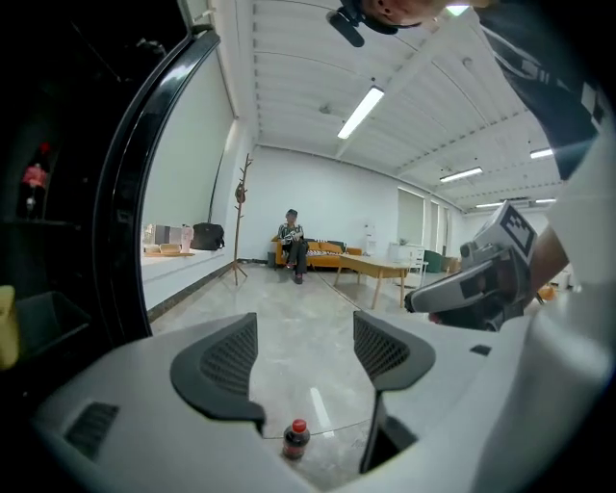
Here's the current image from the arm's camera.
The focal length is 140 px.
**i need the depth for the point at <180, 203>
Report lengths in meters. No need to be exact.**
Roughly 1.14 meters.

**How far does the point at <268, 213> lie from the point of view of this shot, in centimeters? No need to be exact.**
Looks like 300 centimeters.

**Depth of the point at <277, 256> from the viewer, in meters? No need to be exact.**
Somewhere near 2.51 meters.

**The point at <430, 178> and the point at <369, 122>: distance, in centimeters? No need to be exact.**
Roughly 309 centimeters in a straight line.

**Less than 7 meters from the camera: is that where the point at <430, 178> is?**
Yep.

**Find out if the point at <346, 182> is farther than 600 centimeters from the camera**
Nope.

